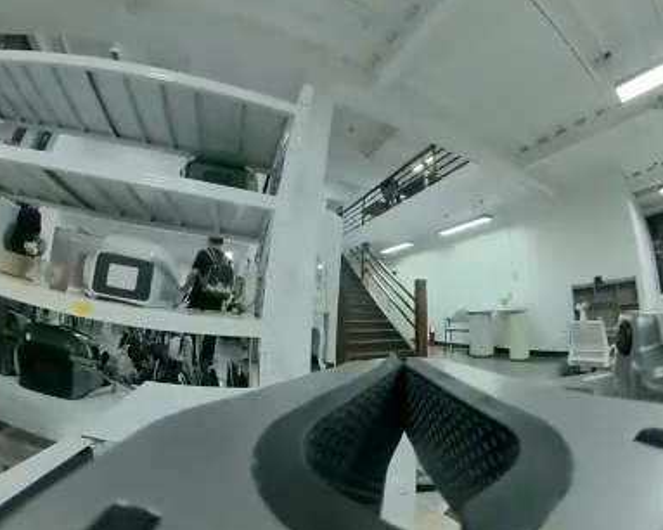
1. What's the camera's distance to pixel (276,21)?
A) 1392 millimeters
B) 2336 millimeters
A
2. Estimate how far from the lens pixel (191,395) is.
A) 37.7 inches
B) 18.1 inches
B
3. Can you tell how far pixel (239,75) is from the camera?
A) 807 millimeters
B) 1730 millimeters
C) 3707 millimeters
B
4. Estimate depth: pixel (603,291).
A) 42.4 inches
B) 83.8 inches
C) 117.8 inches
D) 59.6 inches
B
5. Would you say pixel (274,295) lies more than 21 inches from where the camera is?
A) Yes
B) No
A
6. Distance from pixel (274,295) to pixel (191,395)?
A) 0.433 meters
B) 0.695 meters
A
